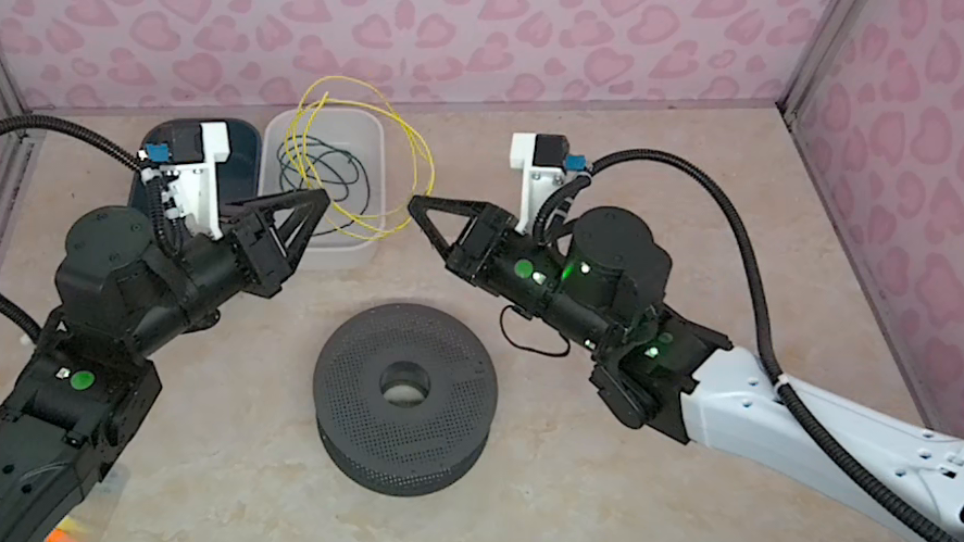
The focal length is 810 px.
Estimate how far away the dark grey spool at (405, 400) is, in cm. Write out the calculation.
Opposite edges: (311, 400), (499, 400)
Real span ≈ 20.1 cm
Span in the image = 499 - 311 = 188 px
Distance from the camera = focal length * real span / span in the image = 810 * 20.1 / 188 = 86.6 cm
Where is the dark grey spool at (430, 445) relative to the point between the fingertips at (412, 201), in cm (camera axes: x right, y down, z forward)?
2.5, 25.3, 9.4
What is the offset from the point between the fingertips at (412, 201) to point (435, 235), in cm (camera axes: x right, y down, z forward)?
1.8, 2.9, -2.7
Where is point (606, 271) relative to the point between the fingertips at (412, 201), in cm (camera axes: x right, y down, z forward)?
12.7, 4.4, -16.6
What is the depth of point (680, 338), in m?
0.611
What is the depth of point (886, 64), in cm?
106.4
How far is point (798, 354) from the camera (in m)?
0.970
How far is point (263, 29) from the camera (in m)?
1.160
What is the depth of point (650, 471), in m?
0.882
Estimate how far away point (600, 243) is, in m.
0.582
